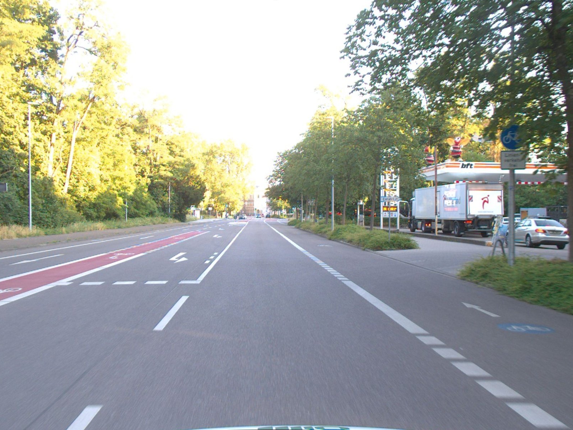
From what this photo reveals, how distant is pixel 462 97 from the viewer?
13786 millimetres

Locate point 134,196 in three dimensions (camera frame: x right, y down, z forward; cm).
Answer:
(-1873, -216, 7077)

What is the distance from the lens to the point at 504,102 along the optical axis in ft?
39.1

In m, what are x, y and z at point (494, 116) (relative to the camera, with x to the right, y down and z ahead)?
(4.28, -1.94, 11.99)

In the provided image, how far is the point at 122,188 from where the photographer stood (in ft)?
205

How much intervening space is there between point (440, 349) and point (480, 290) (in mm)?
6039

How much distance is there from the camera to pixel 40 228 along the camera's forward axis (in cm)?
4216

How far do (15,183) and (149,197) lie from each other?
36.3m

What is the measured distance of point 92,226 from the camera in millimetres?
51204

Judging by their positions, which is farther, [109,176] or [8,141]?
[109,176]

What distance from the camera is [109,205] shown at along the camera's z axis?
2360 inches

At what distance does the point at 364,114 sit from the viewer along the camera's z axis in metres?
31.5

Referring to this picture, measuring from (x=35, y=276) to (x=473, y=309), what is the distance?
10.5 meters

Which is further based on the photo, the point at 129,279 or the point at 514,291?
the point at 129,279

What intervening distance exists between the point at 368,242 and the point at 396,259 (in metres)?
7.32

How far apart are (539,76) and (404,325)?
7.68m

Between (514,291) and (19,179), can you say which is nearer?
(514,291)

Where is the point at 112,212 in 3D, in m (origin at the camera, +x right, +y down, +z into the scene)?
(-18.92, -0.29, 62.50)

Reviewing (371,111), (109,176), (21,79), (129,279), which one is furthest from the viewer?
(109,176)

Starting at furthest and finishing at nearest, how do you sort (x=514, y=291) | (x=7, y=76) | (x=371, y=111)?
(x=7, y=76) → (x=371, y=111) → (x=514, y=291)

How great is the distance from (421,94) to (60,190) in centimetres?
4070

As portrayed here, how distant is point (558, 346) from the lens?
23.2 feet

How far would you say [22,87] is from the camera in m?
47.8
